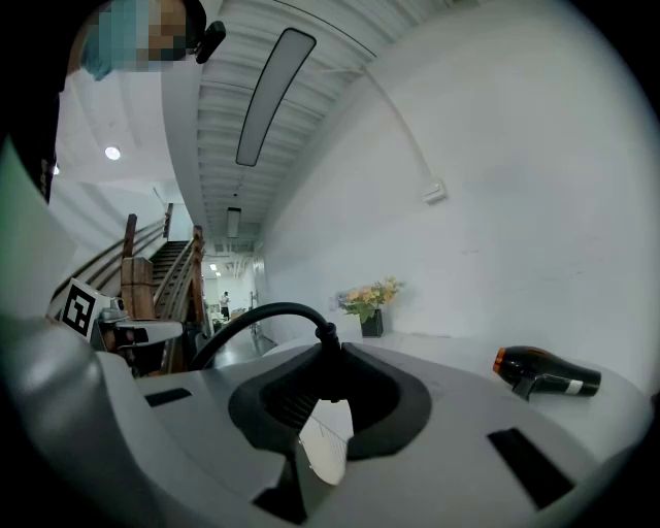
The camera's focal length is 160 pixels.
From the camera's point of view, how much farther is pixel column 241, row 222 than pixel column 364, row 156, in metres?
2.48
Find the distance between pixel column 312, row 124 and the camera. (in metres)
1.31
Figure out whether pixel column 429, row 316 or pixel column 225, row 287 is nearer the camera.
pixel column 429, row 316
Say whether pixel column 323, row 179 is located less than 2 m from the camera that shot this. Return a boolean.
true
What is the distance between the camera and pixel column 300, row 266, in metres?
1.63
